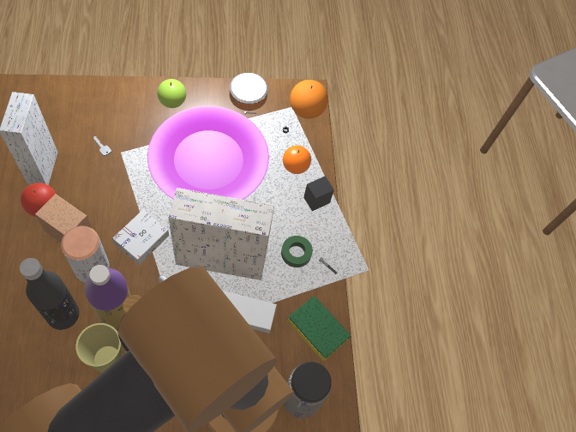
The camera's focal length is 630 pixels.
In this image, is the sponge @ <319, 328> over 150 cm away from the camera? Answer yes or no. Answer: no
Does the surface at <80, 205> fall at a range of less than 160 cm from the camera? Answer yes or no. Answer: yes
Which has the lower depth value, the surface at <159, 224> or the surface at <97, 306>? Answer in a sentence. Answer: The surface at <97, 306> is the nearer one.
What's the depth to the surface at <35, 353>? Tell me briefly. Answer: Depth: 112.4 cm.
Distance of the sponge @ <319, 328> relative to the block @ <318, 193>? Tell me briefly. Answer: 27.0 cm
